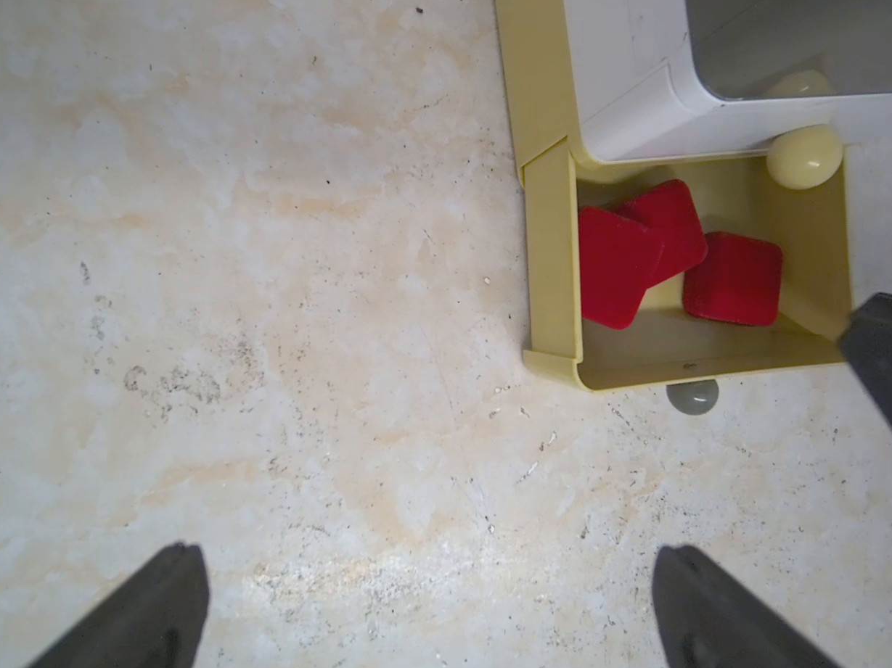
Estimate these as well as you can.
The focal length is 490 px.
[INFO] the yellow knob located at (806,151) depth value: 216 mm
[INFO] the yellow knob located at (806,151) sideways distance from gripper: 174 mm right
[INFO] hand-cam up/down offset from the gripper's centerline to the yellow knob located at (806,151): 40 mm up
